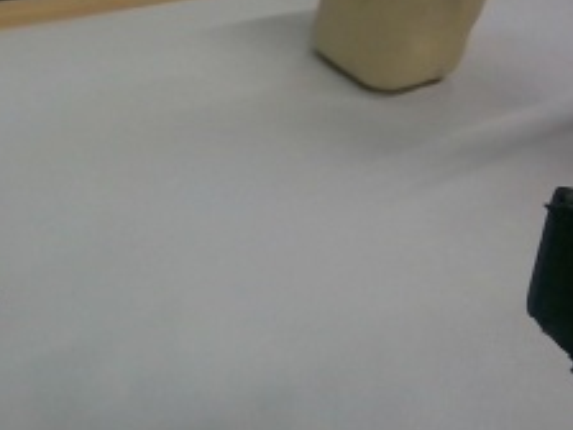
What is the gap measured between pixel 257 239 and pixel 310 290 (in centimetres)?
3.5

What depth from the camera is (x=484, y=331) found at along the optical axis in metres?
0.240

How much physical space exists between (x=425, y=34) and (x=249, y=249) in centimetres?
18.3

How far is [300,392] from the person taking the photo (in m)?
0.203

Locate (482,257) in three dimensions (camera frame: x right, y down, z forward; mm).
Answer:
(88, 19, 272)

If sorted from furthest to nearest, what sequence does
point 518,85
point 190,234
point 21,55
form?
point 518,85 → point 21,55 → point 190,234

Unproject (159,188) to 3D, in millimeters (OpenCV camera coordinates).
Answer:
(-62, -13, 267)

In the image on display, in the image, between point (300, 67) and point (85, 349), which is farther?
point (300, 67)

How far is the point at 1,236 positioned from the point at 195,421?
0.383 ft

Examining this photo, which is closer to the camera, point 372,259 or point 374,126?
point 372,259

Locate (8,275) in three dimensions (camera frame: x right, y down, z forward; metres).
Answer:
(-0.113, 0.025, 0.213)

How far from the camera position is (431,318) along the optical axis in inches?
9.42

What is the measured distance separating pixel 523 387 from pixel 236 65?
25.0 cm

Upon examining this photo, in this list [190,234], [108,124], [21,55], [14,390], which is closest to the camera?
[14,390]

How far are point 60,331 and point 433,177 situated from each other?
0.676 feet

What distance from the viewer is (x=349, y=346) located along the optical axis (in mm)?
222

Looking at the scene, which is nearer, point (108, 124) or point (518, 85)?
point (108, 124)

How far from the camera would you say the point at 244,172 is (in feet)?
0.942

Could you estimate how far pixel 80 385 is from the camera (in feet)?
0.615

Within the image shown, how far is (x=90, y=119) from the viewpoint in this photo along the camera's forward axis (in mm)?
299

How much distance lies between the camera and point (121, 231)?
0.795 ft

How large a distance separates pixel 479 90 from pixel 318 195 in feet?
0.571

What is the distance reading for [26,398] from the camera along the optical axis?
180 mm
